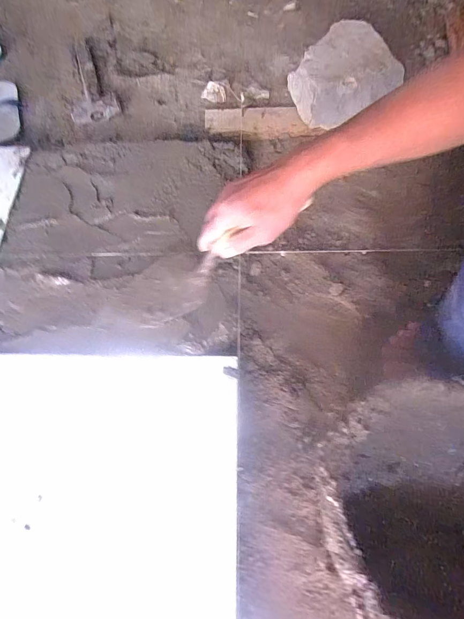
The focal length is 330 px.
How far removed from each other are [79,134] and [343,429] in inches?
30.36

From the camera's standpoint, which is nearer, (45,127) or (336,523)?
(336,523)

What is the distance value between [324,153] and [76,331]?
0.411 m

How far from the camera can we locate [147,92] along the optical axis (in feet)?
2.518

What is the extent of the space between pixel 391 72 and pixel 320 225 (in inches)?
13.76

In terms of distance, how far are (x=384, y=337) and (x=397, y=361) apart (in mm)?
41

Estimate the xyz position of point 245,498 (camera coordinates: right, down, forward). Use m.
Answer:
(0.017, 0.239, 0.420)

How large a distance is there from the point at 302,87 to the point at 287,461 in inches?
26.12

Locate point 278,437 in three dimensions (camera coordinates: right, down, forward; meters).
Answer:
(0.064, 0.174, 0.449)

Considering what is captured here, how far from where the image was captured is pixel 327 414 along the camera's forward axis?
1.529ft

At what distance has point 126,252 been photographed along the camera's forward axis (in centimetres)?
54.6

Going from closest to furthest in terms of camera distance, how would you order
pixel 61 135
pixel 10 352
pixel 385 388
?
pixel 385 388 → pixel 10 352 → pixel 61 135

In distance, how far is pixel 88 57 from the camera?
776 millimetres

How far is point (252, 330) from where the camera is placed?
508mm

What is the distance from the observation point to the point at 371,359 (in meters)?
0.504

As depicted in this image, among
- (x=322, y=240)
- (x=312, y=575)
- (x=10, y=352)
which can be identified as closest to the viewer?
(x=312, y=575)

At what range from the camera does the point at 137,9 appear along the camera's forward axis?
37.81 inches

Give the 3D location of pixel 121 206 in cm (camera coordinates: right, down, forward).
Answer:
(-19.6, -18.2, 58.6)

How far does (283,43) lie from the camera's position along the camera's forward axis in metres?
0.796

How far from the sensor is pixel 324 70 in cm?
63.1

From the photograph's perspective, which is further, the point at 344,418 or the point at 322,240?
the point at 322,240

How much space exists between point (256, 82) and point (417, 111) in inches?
22.96

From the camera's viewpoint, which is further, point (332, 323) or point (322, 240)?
point (322, 240)
